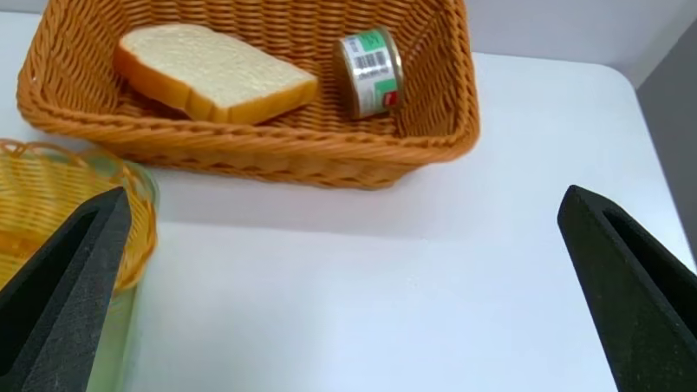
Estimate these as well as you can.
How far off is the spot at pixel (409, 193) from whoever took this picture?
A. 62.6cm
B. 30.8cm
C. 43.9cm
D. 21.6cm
C
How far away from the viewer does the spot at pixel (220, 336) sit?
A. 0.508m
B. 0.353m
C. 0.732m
B
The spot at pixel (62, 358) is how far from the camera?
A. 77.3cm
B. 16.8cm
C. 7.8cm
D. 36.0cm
C
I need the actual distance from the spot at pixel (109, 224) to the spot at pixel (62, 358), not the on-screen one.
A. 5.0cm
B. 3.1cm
B
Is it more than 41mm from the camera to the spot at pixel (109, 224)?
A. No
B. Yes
B
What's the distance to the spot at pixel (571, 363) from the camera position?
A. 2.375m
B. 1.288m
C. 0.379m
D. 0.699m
C
